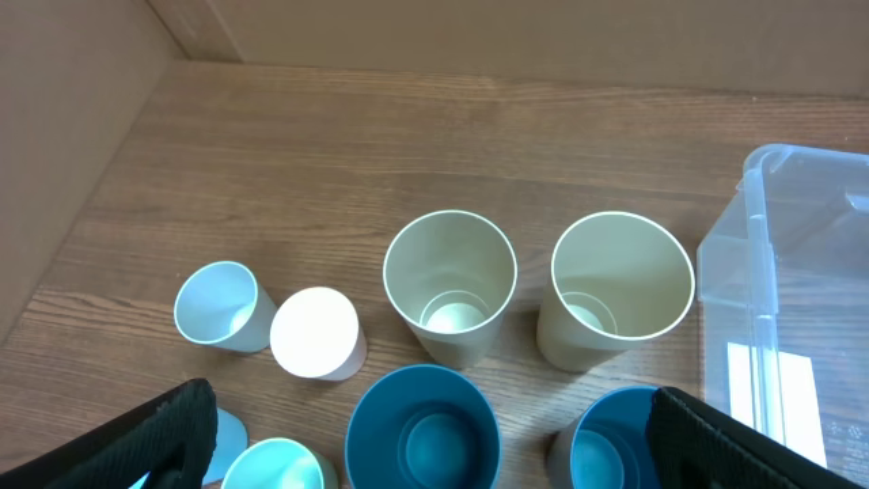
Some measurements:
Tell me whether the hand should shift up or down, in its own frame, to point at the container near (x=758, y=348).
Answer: Down.
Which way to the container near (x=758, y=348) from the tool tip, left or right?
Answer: Right.
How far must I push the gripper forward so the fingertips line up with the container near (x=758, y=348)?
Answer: 16.5 centimeters.
